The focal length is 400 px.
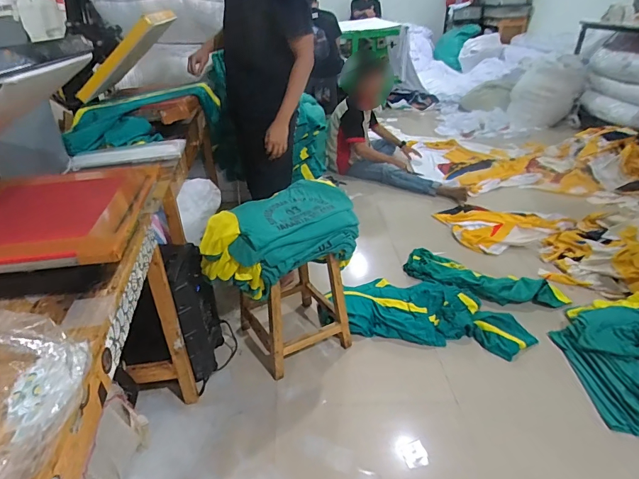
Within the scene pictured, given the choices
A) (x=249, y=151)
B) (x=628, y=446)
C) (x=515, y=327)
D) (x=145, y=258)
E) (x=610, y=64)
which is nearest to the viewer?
(x=145, y=258)

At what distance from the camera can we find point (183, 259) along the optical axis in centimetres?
127.3

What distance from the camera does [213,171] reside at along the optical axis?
2108 millimetres

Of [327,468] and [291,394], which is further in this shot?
[291,394]

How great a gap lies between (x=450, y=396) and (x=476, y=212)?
1.14 metres

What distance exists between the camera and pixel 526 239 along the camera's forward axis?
2.01 m

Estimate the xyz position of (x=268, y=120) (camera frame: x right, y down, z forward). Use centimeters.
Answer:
(-21.3, -48.7, 162.2)

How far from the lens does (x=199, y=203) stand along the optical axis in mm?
1535

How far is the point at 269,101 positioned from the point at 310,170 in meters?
0.46

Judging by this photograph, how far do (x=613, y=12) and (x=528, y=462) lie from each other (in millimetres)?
2309

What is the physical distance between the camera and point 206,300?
1389 millimetres

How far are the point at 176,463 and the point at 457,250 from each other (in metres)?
1.60

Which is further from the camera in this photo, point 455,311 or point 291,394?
point 455,311

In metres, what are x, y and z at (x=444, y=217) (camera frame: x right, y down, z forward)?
(0.683, -0.121, 2.310)

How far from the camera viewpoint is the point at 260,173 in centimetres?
173.9

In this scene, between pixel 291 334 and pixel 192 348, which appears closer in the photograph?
pixel 192 348

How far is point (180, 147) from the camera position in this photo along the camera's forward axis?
1.26 meters

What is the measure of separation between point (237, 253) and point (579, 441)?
1181 millimetres

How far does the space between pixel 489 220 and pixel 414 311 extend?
0.81 m

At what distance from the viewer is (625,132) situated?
7.019ft

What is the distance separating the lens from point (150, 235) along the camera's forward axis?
96.4 cm

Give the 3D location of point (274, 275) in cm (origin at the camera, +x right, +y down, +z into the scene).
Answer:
(-13.4, 10.6, 116.1)

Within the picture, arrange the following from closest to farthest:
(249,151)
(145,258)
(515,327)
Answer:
(145,258)
(515,327)
(249,151)
